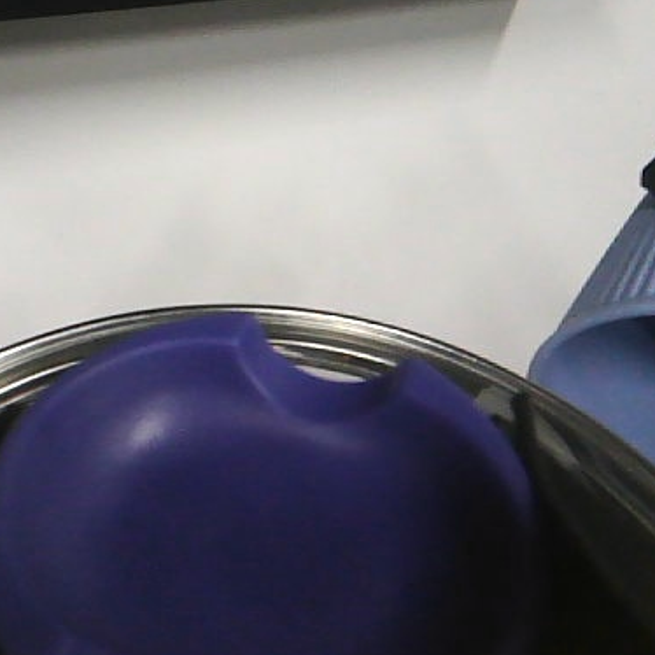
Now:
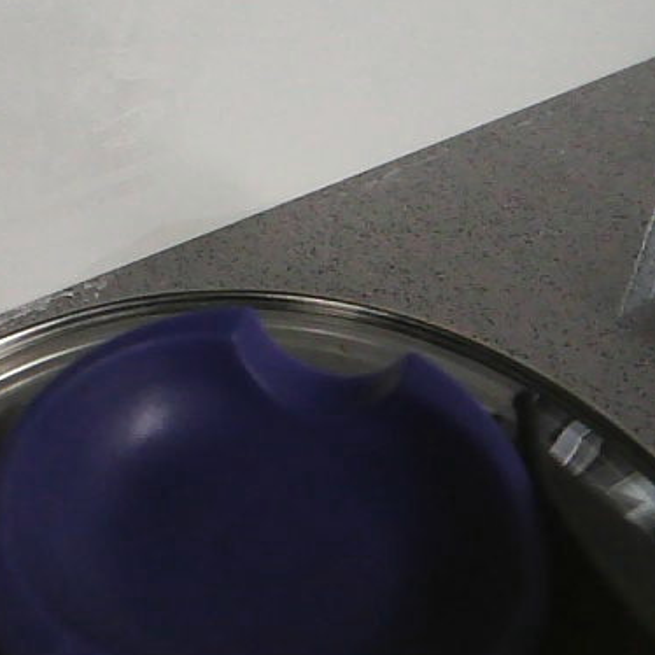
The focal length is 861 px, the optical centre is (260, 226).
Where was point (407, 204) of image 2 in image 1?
hidden
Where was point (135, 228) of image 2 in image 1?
hidden
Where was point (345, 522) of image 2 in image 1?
moved
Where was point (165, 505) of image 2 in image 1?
moved
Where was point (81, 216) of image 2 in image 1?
hidden
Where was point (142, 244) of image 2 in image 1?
hidden
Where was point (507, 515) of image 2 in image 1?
on the gripper
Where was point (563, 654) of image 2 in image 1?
on the gripper
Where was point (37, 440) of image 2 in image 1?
on the gripper
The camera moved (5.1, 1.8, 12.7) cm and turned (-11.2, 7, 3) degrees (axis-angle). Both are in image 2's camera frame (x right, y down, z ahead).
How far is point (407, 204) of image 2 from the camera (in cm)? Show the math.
Same point in image 1: hidden, so can't triangulate
Depth: about 49.1 cm
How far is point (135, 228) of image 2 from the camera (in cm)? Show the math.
Same point in image 1: hidden, so can't triangulate
Depth: about 43.4 cm
